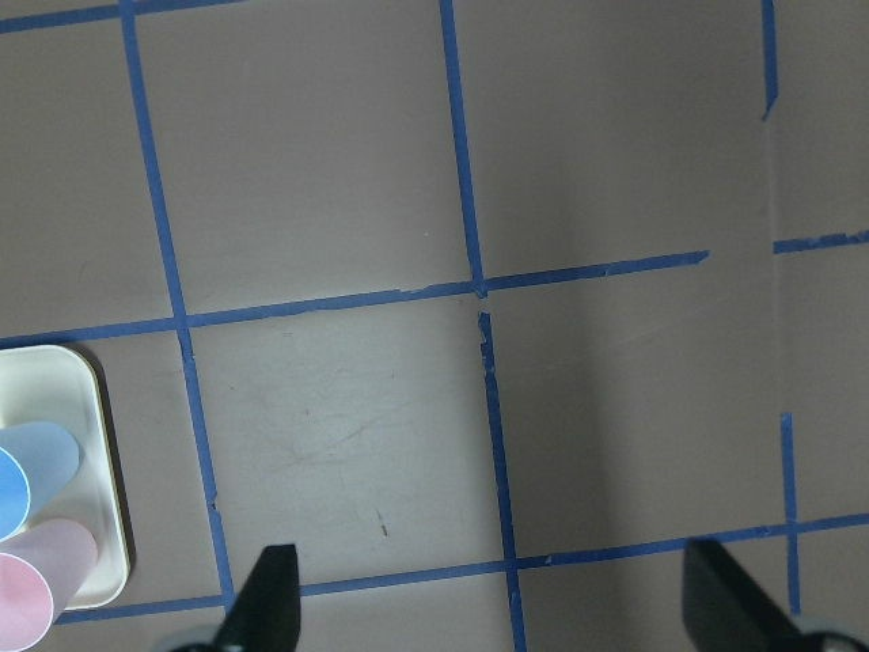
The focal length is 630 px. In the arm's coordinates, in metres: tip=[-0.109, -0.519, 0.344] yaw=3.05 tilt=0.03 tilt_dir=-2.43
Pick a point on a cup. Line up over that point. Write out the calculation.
Cup: pixel (46, 563)
Where the gripper would land: (446, 361)
Error right in the picture ~ -0.300 m
Error up in the picture ~ -0.136 m
Picture right, in the arm's axes = (cos(yaw), sin(yaw)) = (cos(3.05), sin(3.05)) = (-0.996, 0.091)
Picture up, in the arm's axes = (-sin(yaw), cos(yaw)) = (-0.091, -0.996)
Move = error right * picture right + error up * picture up = -0.300 * (-0.996, 0.091) + (-0.136) * (-0.091, -0.996) = (0.311, 0.108) m
Target = tip + move = (-0.109, -0.519) + (0.311, 0.108) = (0.202, -0.411) m
Distance to move = sqrt(0.311**2 + 0.108**2) = 0.329 m
Lined up to begin with (within 0.02 m)? 0.329 >= 0.02, so no
